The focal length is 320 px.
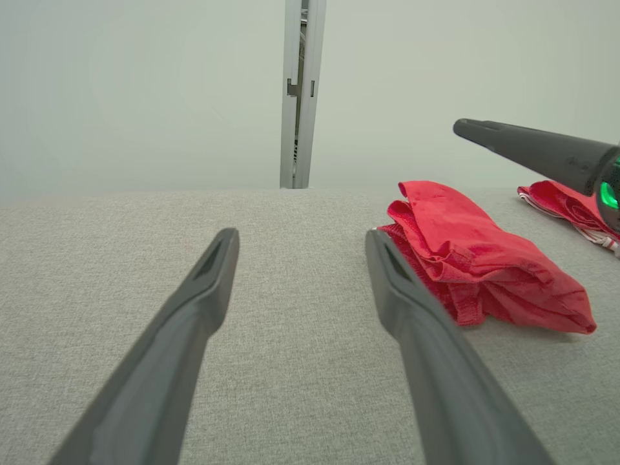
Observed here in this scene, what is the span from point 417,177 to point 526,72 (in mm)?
359

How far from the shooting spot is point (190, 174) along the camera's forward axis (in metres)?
0.750

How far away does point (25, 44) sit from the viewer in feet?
1.784

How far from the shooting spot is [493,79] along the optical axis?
2.547ft

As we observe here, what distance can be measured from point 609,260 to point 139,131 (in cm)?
84.2

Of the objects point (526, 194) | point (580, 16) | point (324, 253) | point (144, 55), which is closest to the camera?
point (324, 253)

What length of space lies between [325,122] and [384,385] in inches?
25.32

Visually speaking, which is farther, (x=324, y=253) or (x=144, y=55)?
(x=144, y=55)

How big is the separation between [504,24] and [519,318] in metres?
0.754

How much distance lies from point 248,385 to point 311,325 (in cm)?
6.8

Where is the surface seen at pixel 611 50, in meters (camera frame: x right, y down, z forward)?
(0.775, -0.466, 0.794)

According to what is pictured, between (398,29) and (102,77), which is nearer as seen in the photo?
(102,77)

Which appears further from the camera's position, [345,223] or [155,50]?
[155,50]

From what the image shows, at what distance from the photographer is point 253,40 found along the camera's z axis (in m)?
0.629

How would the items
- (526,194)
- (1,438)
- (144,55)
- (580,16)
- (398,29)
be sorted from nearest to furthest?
(1,438) < (526,194) < (144,55) < (398,29) < (580,16)

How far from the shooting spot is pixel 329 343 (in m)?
0.246

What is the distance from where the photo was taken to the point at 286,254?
332 millimetres

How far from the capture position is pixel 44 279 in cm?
27.2

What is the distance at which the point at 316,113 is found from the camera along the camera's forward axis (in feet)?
2.414

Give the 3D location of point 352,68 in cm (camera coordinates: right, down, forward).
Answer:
(9.7, -36.9, 69.8)

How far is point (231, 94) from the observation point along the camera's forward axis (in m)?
0.674

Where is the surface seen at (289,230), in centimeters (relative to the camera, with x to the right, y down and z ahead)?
(-2.5, -0.2, 37.4)

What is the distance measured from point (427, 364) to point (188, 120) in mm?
739
